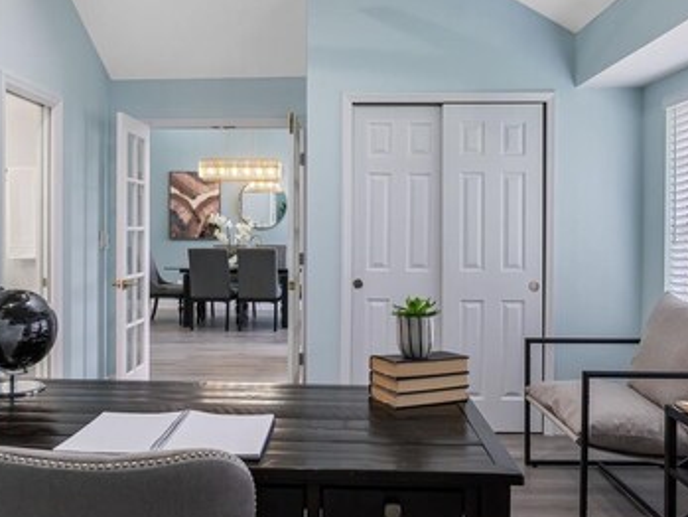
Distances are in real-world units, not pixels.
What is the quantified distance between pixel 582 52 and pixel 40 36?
3.10m

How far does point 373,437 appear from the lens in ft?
5.23

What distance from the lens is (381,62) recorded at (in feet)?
12.9

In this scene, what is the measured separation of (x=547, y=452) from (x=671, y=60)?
7.01 ft

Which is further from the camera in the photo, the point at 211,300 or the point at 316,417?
the point at 211,300

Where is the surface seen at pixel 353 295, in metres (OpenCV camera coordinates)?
(0.05, 0.21, 4.06)

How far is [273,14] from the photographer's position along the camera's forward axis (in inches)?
169

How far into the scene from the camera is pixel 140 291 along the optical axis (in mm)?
5139

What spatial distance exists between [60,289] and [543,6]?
10.7ft

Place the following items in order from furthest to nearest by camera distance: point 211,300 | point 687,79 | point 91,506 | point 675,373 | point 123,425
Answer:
point 211,300, point 687,79, point 675,373, point 123,425, point 91,506

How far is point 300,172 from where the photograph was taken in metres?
4.15

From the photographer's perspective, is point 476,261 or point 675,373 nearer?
point 675,373

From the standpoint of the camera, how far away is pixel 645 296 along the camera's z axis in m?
4.03

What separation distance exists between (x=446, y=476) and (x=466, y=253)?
277 centimetres

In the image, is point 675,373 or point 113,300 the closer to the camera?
point 675,373

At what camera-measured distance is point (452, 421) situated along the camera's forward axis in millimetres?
1738

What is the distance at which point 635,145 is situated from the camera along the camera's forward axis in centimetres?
403

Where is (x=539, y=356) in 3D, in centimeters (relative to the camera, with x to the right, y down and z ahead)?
(116, 58, 411)

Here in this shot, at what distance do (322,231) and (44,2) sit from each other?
6.82 feet

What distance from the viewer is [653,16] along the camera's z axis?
3021 mm

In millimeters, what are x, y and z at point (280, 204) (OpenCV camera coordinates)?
(-954, -821, 10003)

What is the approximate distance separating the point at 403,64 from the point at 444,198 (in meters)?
0.83

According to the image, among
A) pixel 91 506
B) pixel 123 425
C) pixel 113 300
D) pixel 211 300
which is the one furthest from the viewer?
pixel 211 300
